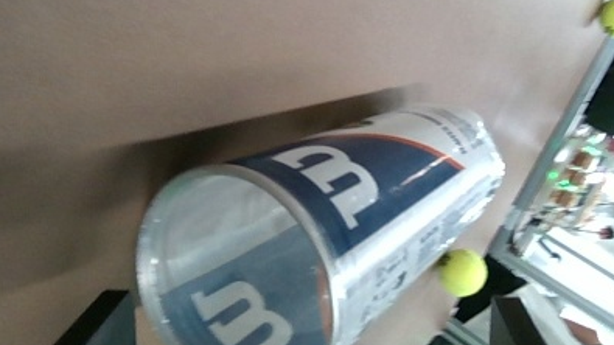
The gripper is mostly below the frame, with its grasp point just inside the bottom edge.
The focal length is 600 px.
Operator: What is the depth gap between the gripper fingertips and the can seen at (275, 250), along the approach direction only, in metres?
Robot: 0.031 metres.
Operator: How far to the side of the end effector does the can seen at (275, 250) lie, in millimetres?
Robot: Left: 14 millimetres.
